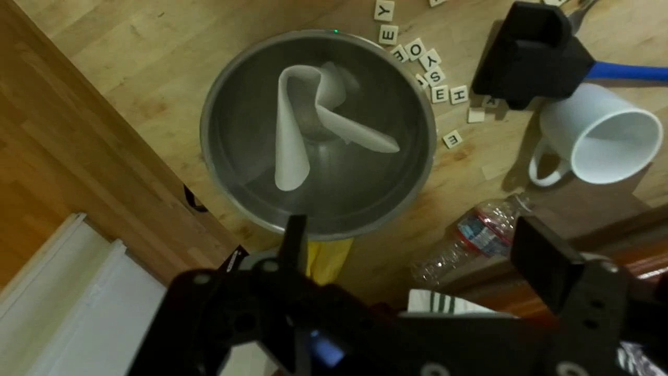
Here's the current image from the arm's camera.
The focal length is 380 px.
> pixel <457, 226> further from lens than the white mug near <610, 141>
Yes
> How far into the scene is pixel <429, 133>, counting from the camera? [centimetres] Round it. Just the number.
34
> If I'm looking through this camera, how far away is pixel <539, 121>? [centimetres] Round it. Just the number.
44
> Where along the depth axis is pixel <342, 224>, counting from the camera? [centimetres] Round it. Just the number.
42
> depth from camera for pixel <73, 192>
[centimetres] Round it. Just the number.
177
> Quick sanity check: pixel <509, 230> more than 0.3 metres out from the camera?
Yes
